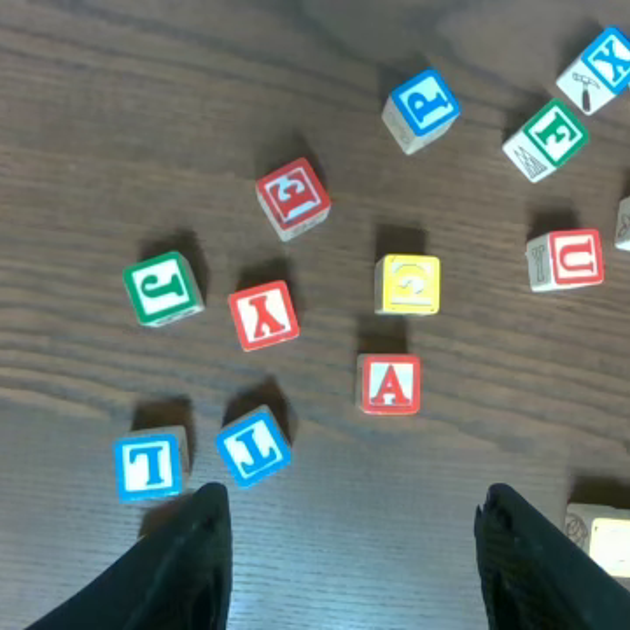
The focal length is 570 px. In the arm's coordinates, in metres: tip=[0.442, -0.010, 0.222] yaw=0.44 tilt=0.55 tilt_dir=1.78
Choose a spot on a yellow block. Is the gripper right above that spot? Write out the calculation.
Yellow block: pixel (410, 272)
Spot straight below the gripper: (291, 407)
Offset right in the image: about 0.060 m
Offset up in the image: about 0.073 m
Image right, in the arm's axes = (cos(yaw), sin(yaw)) = (cos(0.44), sin(0.44)) = (0.905, 0.426)
Image up, in the arm's axes = (-sin(yaw), cos(yaw)) = (-0.426, 0.905)
Move = offset right * image right + offset up * image up = 0.060 * (0.905, 0.426) + 0.073 * (-0.426, 0.905) = (0.023, 0.092) m
Goal = tip + move = (0.442, -0.010) + (0.023, 0.092) = (0.465, 0.082) m
Distance to move = sqrt(0.023^2 + 0.092^2) = 0.095 m
Lined up (within 0.02 m)? 0.095 >= 0.02, so no
